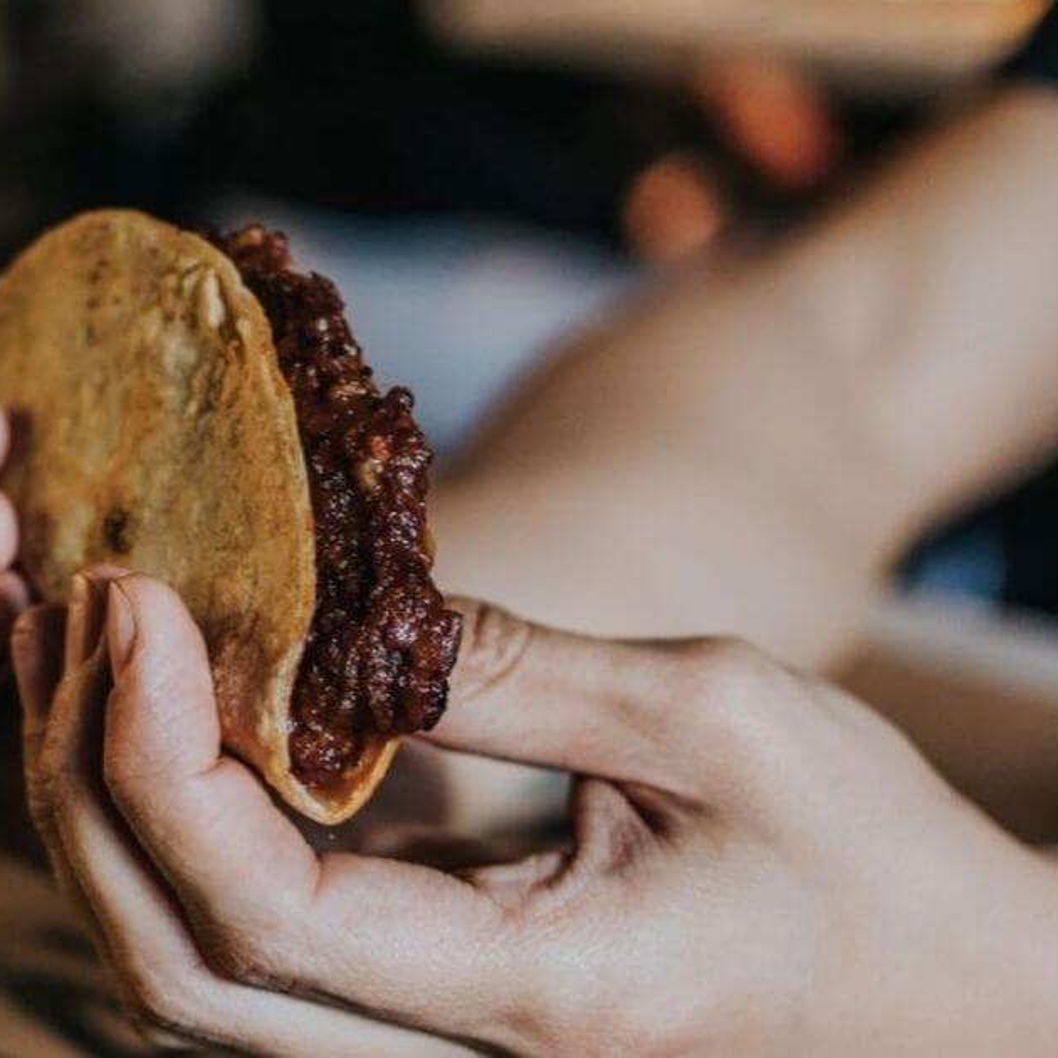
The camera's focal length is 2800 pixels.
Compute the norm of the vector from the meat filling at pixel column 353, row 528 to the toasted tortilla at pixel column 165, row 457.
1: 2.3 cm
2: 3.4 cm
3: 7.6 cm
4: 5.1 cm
4

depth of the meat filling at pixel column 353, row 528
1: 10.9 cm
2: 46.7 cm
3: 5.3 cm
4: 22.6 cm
2

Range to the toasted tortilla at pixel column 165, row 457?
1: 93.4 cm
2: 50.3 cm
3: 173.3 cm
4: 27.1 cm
2

